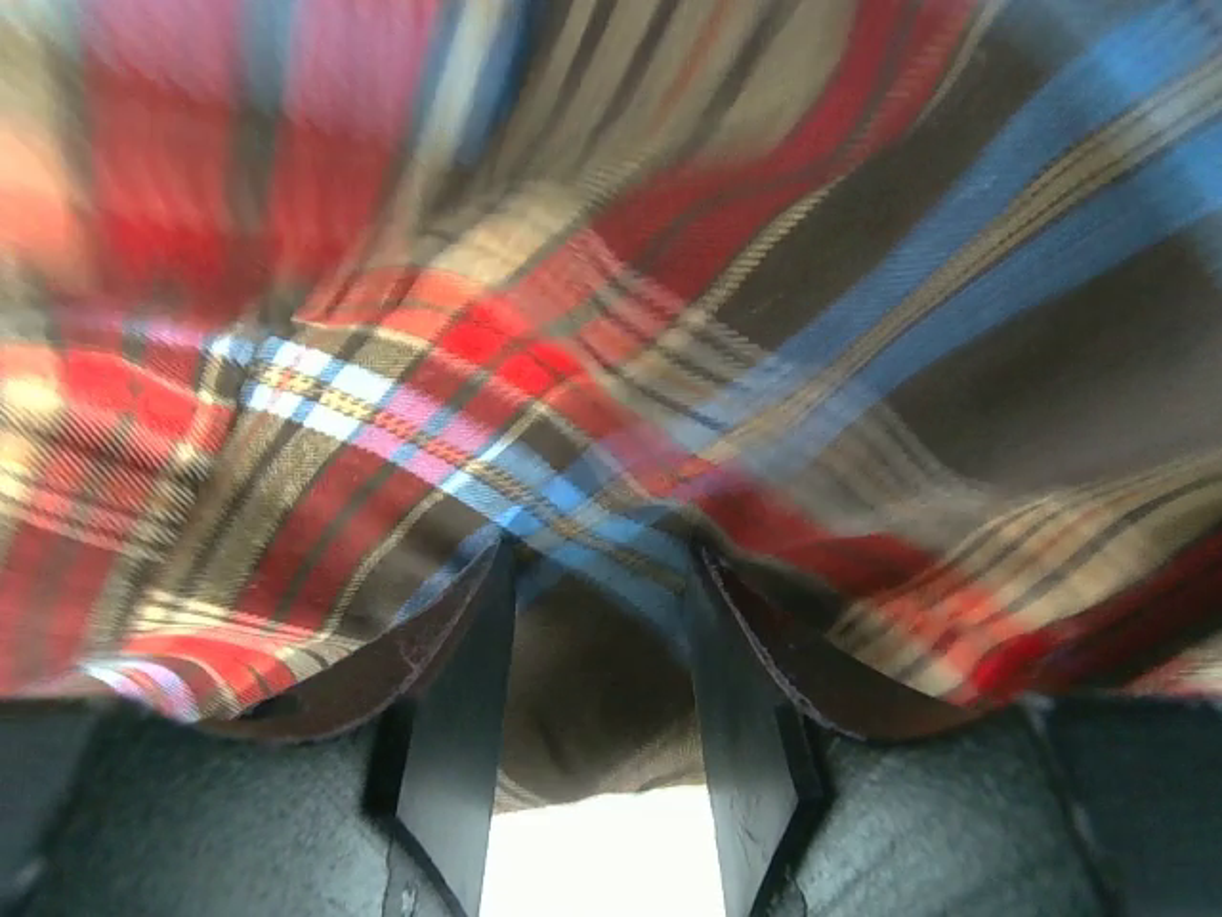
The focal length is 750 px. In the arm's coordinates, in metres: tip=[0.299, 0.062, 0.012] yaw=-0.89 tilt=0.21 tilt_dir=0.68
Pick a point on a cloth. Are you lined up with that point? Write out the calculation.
Cloth: at (833, 287)
Where the gripper would land: (597, 564)
Offset right in the image: about 0.035 m
Offset up in the image: about 0.061 m
Image right, in the arm's axes = (cos(yaw), sin(yaw)) = (cos(-0.89), sin(-0.89)) = (0.629, -0.777)
Image up, in the arm's axes = (-sin(yaw), cos(yaw)) = (0.777, 0.629)
Move = offset right * image right + offset up * image up = 0.035 * (0.629, -0.777) + 0.061 * (0.777, 0.629) = (0.069, 0.011) m
Target = tip + move = (0.299, 0.062) + (0.069, 0.011) = (0.368, 0.073) m
Length of the move = sqrt(0.069^2 + 0.011^2) = 0.070 m
Lined up (within 0.02 m)? 0.070 >= 0.02, so no
